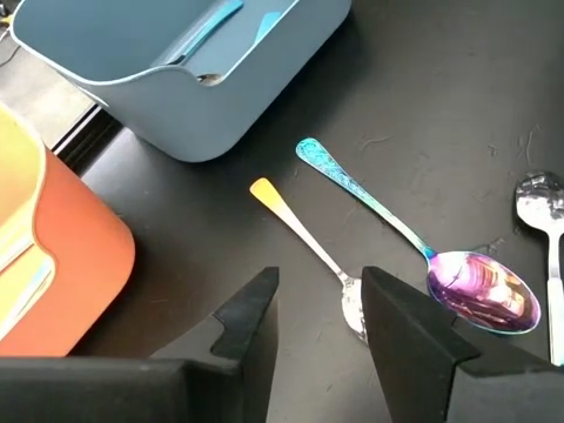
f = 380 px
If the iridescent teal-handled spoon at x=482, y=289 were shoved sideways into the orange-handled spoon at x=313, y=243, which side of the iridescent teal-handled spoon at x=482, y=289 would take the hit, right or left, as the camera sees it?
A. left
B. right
A
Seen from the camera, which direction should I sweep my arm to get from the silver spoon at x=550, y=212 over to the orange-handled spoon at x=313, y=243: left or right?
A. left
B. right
A
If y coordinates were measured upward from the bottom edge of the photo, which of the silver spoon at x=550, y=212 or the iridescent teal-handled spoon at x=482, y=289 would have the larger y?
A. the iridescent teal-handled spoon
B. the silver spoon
B
